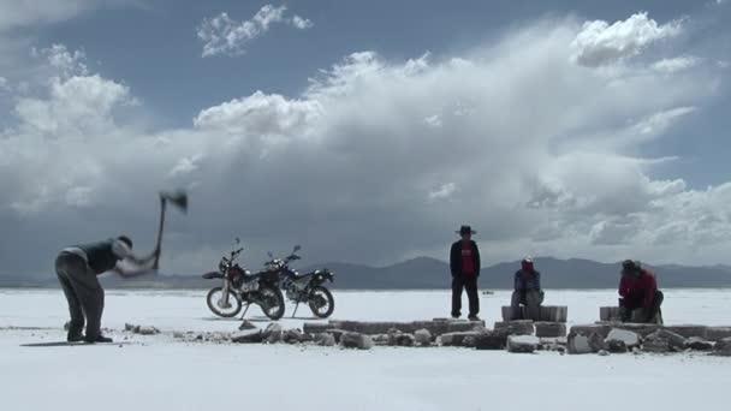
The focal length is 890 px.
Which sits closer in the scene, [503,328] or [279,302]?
[503,328]

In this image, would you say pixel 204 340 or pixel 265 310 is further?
pixel 265 310

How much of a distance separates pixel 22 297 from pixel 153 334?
86.6ft

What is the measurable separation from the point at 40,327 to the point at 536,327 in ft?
25.9

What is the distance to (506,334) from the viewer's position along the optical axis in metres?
10.5

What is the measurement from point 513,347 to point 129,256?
4855 mm

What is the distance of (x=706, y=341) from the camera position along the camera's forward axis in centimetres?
1058

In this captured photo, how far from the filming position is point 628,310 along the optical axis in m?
13.0

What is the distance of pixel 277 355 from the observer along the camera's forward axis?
9.49 meters

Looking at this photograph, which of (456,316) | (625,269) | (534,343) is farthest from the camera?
(456,316)

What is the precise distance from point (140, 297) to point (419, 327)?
25410 mm

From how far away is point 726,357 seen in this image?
9.59 meters

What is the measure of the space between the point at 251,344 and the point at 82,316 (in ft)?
7.11

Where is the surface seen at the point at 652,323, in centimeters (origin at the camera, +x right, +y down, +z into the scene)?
(395, 163, 1226)

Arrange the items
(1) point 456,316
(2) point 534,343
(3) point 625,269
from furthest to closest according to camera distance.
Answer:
1. (1) point 456,316
2. (3) point 625,269
3. (2) point 534,343

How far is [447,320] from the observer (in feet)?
42.7

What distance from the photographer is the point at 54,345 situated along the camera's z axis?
1056 centimetres

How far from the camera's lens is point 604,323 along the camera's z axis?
11836 millimetres

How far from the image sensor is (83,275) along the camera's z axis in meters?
10.9

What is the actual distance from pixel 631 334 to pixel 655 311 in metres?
2.59

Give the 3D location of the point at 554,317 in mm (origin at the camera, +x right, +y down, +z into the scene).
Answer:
(3006, 1785, 14141)

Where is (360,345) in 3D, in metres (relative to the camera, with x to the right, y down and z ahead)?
(-0.06, 1.61, 10.23)

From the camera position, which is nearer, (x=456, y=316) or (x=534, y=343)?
(x=534, y=343)
